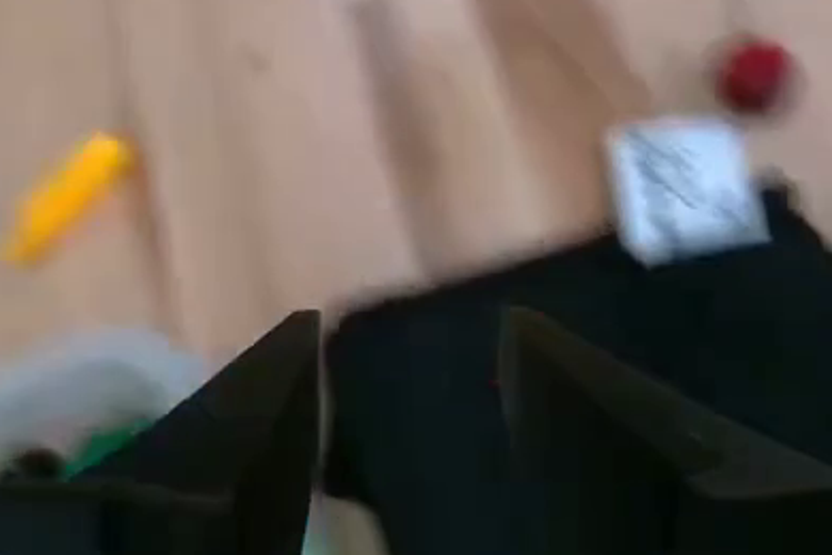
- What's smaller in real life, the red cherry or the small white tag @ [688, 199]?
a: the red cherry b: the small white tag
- a: the red cherry
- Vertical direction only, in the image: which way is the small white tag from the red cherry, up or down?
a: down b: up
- a: down
